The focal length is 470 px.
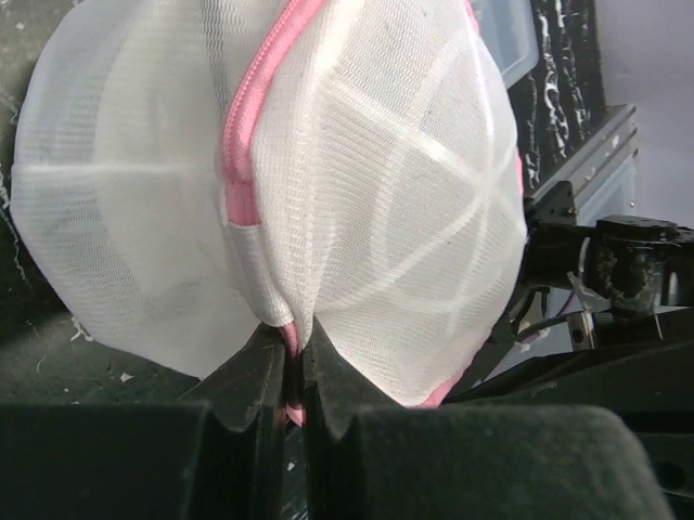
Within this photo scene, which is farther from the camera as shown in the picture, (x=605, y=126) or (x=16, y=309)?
(x=605, y=126)

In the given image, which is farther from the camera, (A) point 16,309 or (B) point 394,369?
(A) point 16,309

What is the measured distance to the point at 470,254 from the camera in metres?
0.161

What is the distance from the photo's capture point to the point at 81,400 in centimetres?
21.4

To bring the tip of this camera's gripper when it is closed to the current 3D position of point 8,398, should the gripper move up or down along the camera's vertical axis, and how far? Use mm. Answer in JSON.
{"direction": "down", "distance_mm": 42}

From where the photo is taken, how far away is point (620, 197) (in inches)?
25.96

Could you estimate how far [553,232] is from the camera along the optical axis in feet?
1.505

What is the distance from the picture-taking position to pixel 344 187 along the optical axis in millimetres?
127

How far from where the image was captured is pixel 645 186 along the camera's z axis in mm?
671

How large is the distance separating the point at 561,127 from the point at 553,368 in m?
0.395

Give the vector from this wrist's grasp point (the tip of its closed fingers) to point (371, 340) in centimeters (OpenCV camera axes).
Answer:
(2.5, 0.7, 0.4)

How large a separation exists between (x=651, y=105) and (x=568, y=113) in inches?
6.28

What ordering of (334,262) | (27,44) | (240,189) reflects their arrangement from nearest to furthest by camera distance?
(240,189), (334,262), (27,44)

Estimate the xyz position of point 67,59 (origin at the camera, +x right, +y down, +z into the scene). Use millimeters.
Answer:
(-115, -83, 182)

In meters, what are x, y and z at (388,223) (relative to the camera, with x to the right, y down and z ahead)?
(0.012, -0.010, 0.138)

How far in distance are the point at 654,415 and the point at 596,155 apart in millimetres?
509

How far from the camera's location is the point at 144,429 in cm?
3.1

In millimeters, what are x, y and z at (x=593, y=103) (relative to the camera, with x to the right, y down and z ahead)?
(282, -180, 566)

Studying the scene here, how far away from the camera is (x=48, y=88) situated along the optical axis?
0.593 ft

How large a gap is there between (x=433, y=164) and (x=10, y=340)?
0.623 feet

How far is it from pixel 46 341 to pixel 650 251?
16.36 inches

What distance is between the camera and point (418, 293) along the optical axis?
15.3 centimetres

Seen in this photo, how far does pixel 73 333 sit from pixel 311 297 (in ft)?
0.491

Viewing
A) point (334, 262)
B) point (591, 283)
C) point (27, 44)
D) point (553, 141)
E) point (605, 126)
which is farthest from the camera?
point (605, 126)

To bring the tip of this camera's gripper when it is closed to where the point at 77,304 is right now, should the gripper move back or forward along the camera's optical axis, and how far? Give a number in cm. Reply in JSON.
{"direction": "forward", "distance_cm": 5.3}

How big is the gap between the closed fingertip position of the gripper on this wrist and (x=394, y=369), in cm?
4.0

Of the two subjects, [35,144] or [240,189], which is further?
[35,144]
